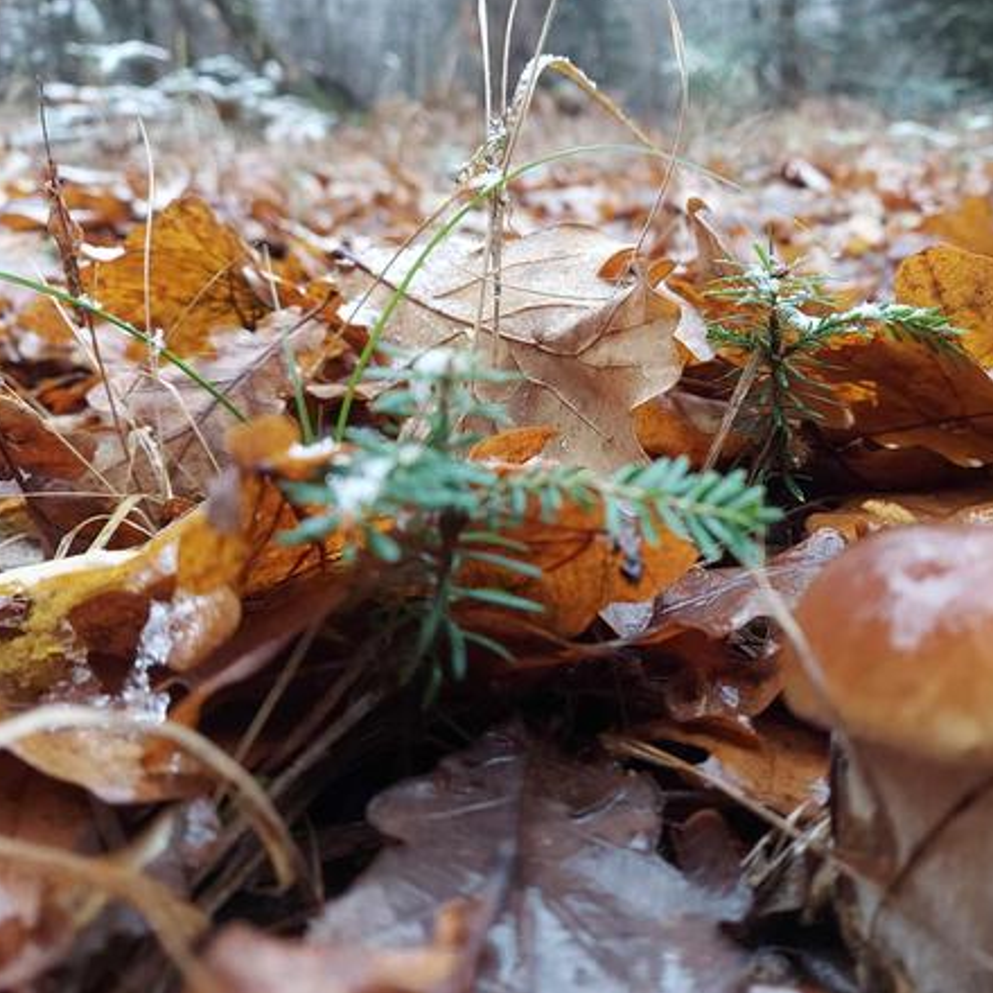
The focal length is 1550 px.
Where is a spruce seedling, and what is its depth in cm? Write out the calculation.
Pixel: (481, 508)
Edge pixels: (292, 495), (775, 513)
Span in pixels = √((775 − 292)² + (513 − 495)²) = 483 px
Actual span ≈ 7.7 cm
Depth = focal length × actual span ÷ span in pixels = 1550 × 7.7 ÷ 483 = 24.7 cm
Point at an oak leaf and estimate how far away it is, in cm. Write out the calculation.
Pixel: (554, 330)
Edge pixels: (373, 258), (675, 380)
Span in pixels = √((675 − 373)² + (380 − 258)²) = 326 px
Actual span ≈ 7.4 cm
Depth = focal length × actual span ÷ span in pixels = 1550 × 7.4 ÷ 326 = 35.2 cm
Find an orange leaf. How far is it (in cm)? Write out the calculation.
Pixel: (181, 278)
Edge pixels: (86, 276), (249, 280)
Span in pixels = √((249 − 86)² + (280 − 276)²) = 163 px
Actual span ≈ 4.6 cm
Depth = focal length × actual span ÷ span in pixels = 1550 × 4.6 ÷ 163 = 43.7 cm
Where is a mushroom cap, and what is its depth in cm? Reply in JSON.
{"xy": [971, 648], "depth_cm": 21.5}
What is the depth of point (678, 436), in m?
0.357
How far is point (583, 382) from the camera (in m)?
0.346
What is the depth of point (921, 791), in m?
0.234
